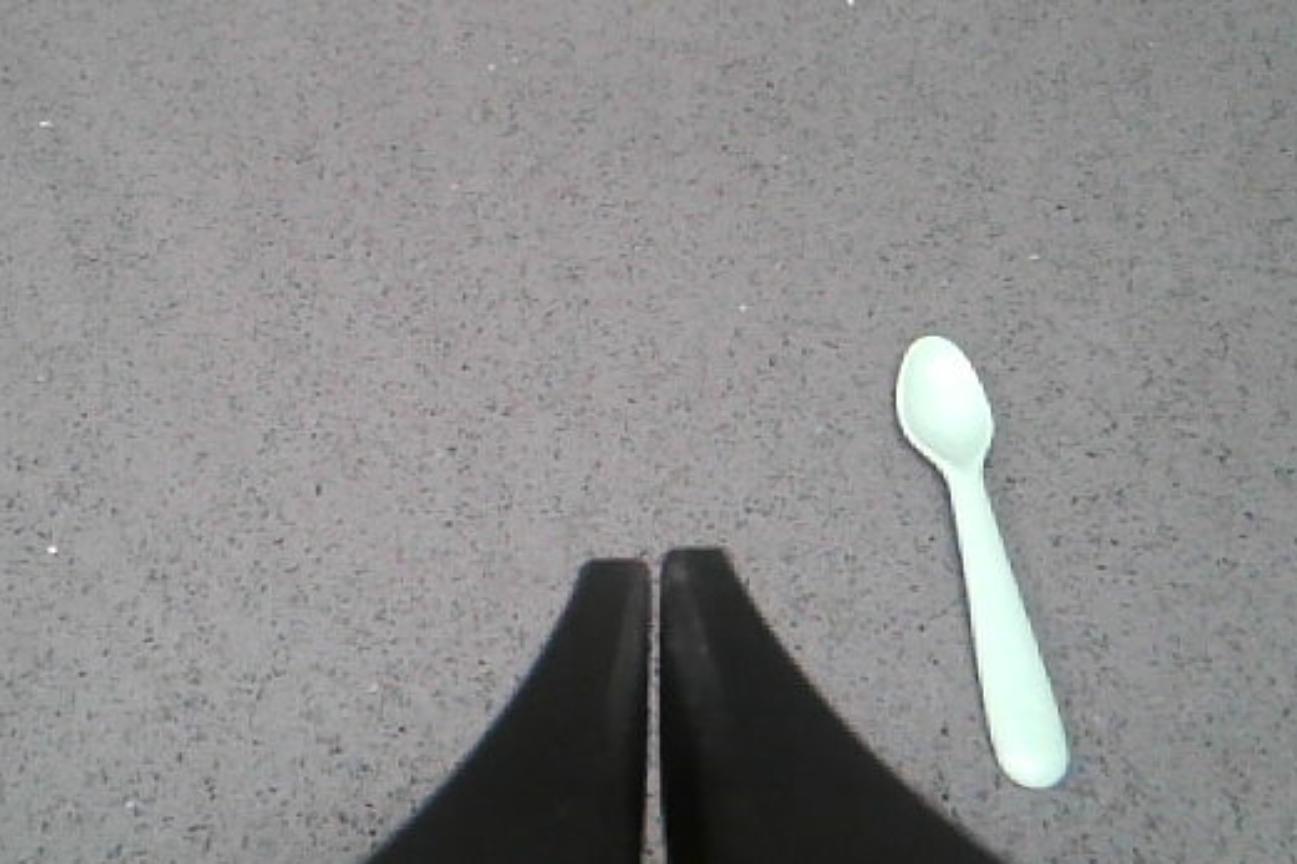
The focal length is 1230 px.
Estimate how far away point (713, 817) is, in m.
0.081
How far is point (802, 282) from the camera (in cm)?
48.1
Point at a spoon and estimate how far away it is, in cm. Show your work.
Position in the image: (942, 409)
Edges: (923, 340), (1051, 785)
Span in the image = sqrt((1051 - 923)^2 + (785 - 340)^2) = 463 px
Actual span: about 15.4 cm
Distance from the camera = focal length * actual span / span in the image = 1230 * 15.4 / 463 = 40.9 cm
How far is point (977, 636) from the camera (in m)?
0.387
